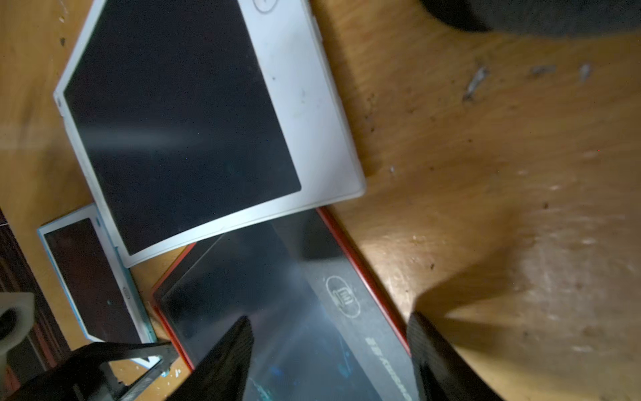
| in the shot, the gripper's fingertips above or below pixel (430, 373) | Above |
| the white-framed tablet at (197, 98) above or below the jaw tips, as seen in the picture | Above |
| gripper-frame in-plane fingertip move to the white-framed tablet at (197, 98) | Left by 6 cm, up by 8 cm |
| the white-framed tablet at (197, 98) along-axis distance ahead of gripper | 6 cm |
